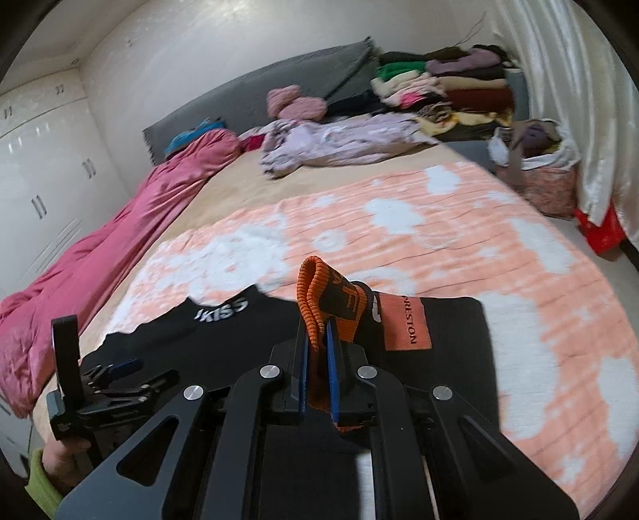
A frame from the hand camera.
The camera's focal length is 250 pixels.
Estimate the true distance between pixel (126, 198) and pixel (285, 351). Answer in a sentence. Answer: That's roughly 3.20 m.
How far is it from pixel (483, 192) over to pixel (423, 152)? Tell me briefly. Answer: approx 0.31 m
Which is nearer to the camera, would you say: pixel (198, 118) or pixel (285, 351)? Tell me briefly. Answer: Pixel (285, 351), by the look of it.
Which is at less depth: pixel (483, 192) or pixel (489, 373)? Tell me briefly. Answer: Pixel (489, 373), by the look of it.
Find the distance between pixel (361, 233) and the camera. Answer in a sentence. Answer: I'd estimate 0.41 m.
